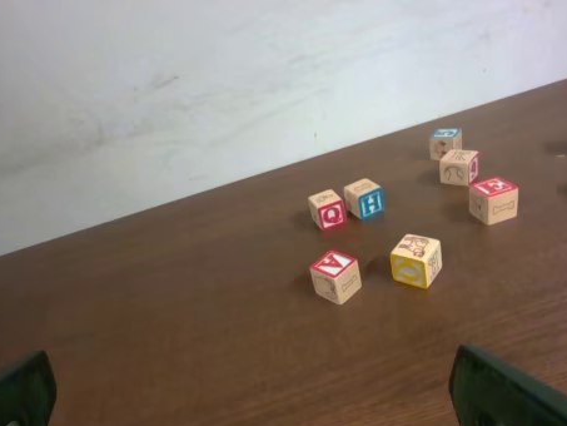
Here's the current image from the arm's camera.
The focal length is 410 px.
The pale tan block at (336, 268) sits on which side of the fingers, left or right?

right

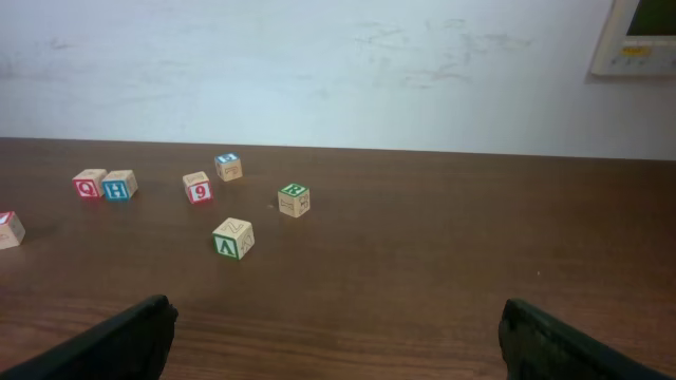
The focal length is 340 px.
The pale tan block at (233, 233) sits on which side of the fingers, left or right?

left

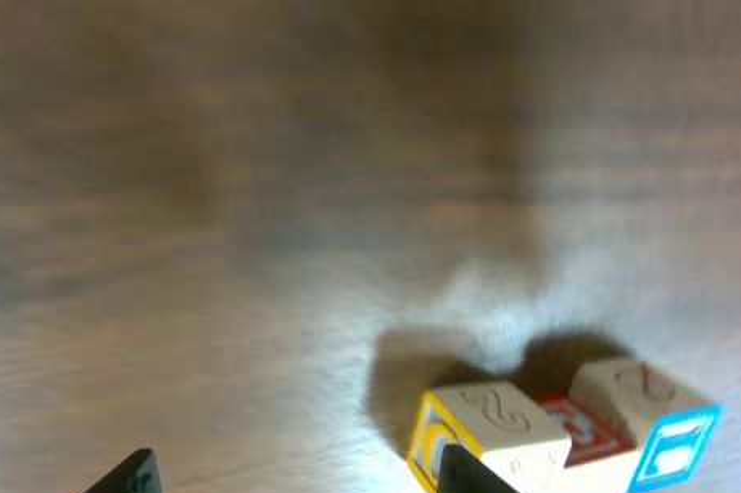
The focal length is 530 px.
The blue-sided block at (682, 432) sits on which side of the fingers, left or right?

right

